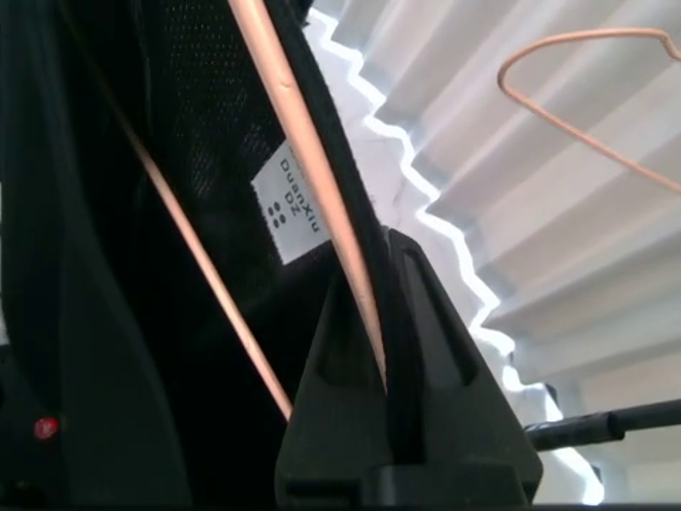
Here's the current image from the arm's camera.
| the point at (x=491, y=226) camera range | 142.4 cm |
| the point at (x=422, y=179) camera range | 159.3 cm |
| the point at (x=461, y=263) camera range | 150.4 cm |
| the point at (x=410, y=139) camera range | 161.2 cm |
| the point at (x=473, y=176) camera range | 141.2 cm |
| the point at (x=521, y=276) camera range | 136.5 cm |
